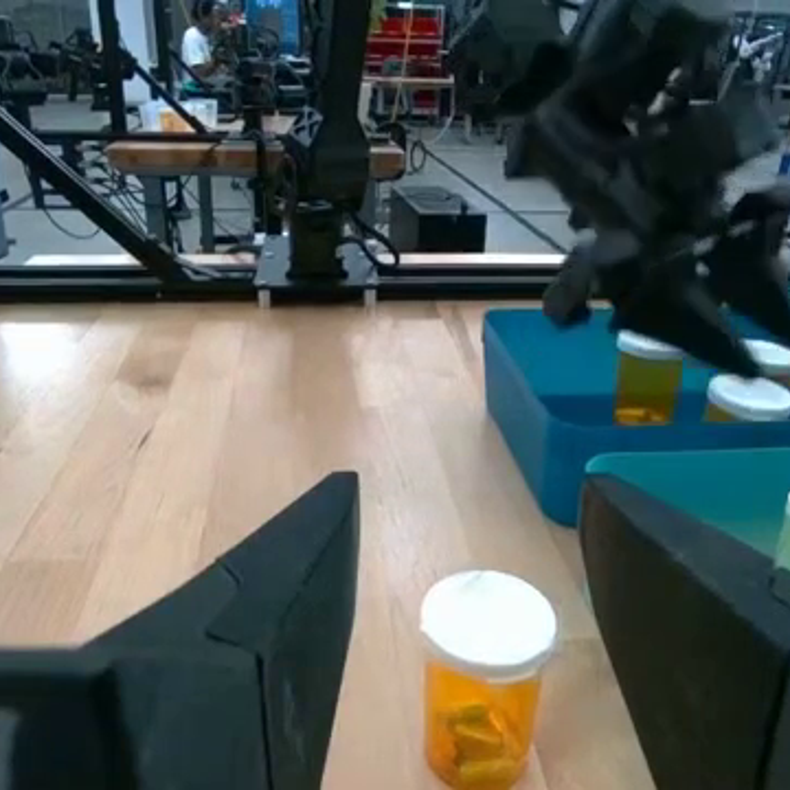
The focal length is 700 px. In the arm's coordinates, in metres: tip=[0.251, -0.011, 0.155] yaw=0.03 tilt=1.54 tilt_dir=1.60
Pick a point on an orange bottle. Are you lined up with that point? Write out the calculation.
Orange bottle: pixel (648, 378)
Going straight down, the gripper lands: below the image
Error right in the image ~ 0.149 m
Error up in the image ~ 0.329 m
Image right, in the arm's axes = (cos(yaw), sin(yaw)) = (cos(0.03), sin(0.03)) = (1.000, 0.030)
Image up, in the arm's axes = (-sin(yaw), cos(yaw)) = (-0.030, 1.000)
Move = error right * image right + error up * image up = 0.149 * (1.000, 0.030) + 0.329 * (-0.030, 1.000) = (0.139, 0.333) m
New position = tip + move = (0.251, -0.011) + (0.139, 0.333) = (0.390, 0.322) m
Length of the move = sqrt(0.139**2 + 0.333**2) = 0.361 m
Lined up (within 0.02 m)? 0.361 >= 0.02, so no
